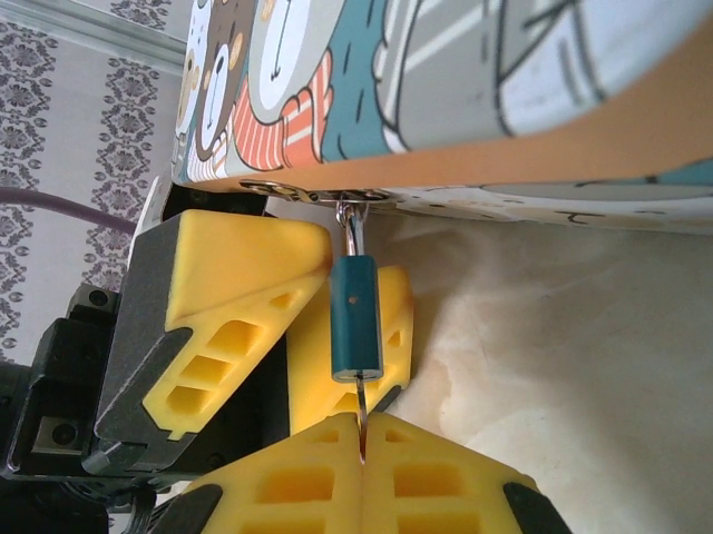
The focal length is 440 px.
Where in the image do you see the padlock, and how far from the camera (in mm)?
(357, 317), 93 mm

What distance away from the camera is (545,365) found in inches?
4.15

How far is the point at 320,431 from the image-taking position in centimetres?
8.2

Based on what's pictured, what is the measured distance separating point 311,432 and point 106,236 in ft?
2.136

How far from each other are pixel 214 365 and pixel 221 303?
0.071ft

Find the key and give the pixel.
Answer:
[362, 396]

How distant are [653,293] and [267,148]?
7.9 centimetres

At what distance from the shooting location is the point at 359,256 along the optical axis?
9.8cm

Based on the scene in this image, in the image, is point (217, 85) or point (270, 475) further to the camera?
point (217, 85)

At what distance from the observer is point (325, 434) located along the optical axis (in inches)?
3.20

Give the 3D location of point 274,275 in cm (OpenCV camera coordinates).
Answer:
(-1.9, 0.1, 10.0)

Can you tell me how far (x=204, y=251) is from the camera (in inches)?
4.01

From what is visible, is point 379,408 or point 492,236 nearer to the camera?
point 492,236

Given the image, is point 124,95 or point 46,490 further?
point 124,95

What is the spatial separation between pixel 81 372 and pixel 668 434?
0.148m

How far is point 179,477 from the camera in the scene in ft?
0.435

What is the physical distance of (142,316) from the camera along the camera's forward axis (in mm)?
104

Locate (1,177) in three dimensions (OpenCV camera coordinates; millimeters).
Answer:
(-466, -124, 569)

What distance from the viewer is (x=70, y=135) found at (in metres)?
0.615
